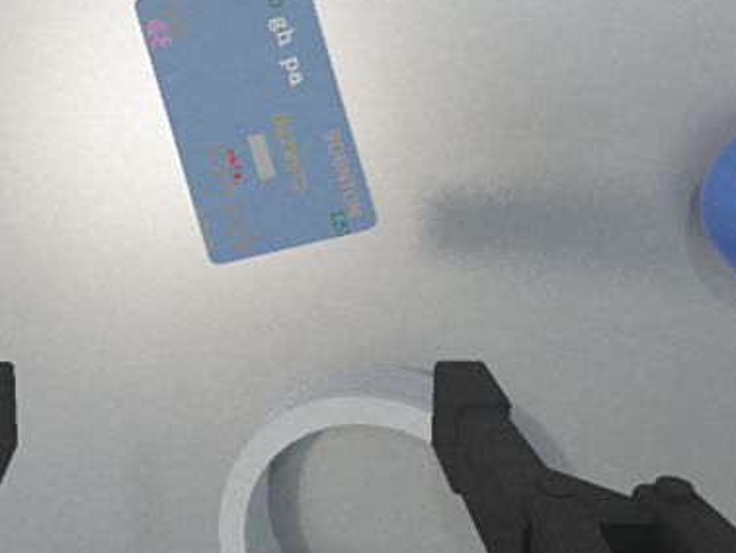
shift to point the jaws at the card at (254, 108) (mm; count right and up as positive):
[9, 34]
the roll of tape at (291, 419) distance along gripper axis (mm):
94
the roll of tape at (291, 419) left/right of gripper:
right
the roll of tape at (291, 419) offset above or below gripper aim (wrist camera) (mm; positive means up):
-49
